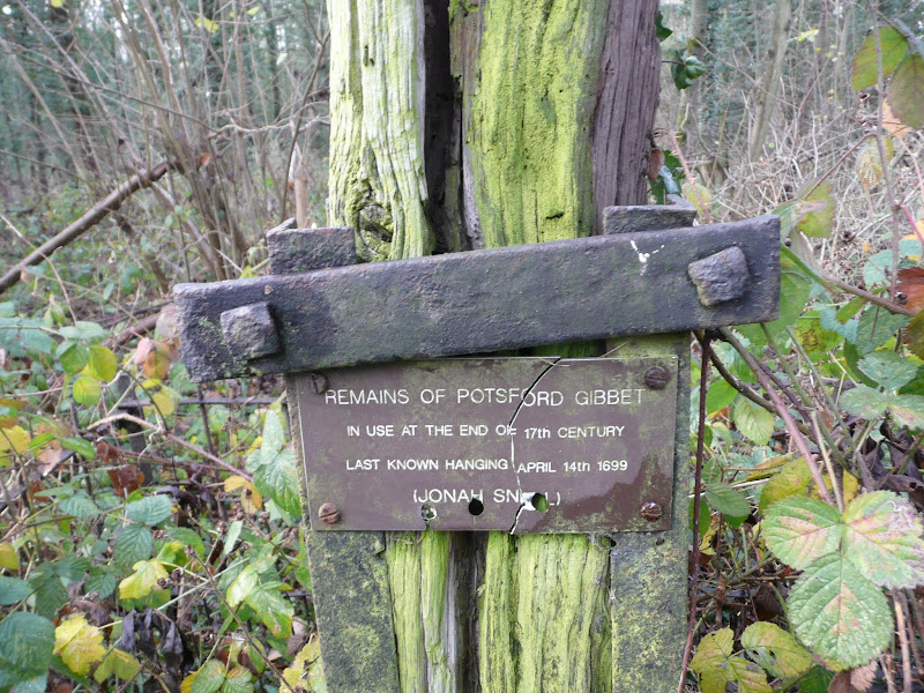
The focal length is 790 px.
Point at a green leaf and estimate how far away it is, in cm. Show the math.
Location: (840, 613)
Edge pixels: (809, 566), (871, 658)
Span in pixels = sqrt((871 - 809)^2 + (658 - 566)^2) = 111 px
Physical span ≈ 6.6 cm
Distance = focal length * physical span / span in pixels = 790 * 6.6 / 111 = 47.0 cm
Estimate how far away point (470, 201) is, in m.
0.54
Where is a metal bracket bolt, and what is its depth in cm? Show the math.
Location: (721, 276)
Edge pixels: (697, 290), (746, 261)
Span in pixels = sqrt((746 - 697)^2 + (290 - 261)^2) = 57 px
Physical span ≈ 3.4 cm
Distance = focal length * physical span / span in pixels = 790 * 3.4 / 57 = 47.1 cm
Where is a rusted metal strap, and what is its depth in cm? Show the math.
Location: (484, 299)
Edge pixels: (184, 332), (775, 267)
Span in pixels = sqrt((775 - 184)^2 + (332 - 267)^2) = 595 px
Physical span ≈ 36.9 cm
Distance = focal length * physical span / span in pixels = 790 * 36.9 / 595 = 49.0 cm
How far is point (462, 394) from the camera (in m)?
0.53
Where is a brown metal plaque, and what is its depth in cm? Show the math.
Location: (491, 444)
Edge pixels: (304, 447), (671, 444)
Span in pixels = sqrt((671 - 304)^2 + (447 - 444)^2) = 367 px
Physical span ≈ 25.0 cm
Distance = focal length * physical span / span in pixels = 790 * 25.0 / 367 = 53.8 cm
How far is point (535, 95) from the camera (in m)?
0.51
